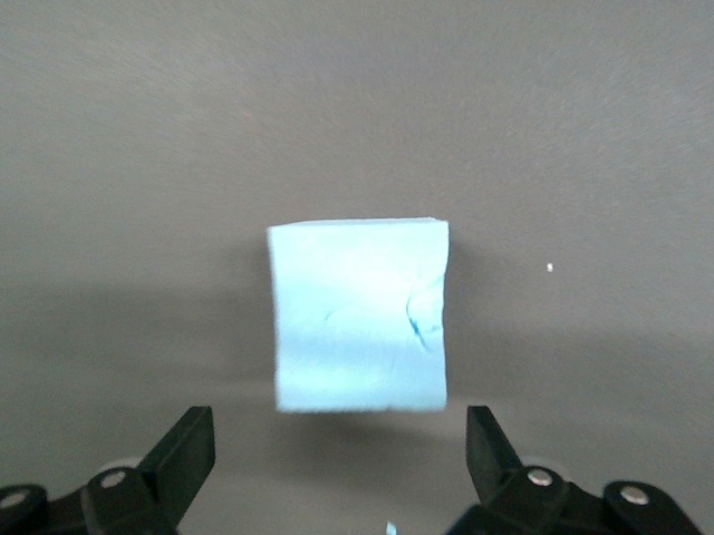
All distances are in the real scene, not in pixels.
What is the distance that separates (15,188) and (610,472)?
1.029 ft

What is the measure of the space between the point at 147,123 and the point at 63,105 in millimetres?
40

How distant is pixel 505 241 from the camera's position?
19.5 centimetres

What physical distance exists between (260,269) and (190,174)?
54 mm

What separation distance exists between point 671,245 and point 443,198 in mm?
104

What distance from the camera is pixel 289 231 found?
0.524 feet

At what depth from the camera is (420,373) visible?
159mm

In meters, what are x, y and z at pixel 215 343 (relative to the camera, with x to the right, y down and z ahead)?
(-0.069, 0.036, 0.206)

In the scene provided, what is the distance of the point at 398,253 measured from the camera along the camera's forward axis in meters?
0.156

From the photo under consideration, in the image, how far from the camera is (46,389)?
213mm

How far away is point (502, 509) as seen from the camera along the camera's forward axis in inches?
3.58

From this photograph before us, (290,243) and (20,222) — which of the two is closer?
(290,243)

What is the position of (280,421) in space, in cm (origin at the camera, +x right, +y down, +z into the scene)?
(-3.9, 7.4, 21.0)

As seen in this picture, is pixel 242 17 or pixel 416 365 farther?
pixel 242 17

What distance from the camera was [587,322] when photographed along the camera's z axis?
0.198m

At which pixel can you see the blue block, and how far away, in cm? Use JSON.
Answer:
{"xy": [359, 317], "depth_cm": 15.6}

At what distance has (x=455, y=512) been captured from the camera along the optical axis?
0.697 ft
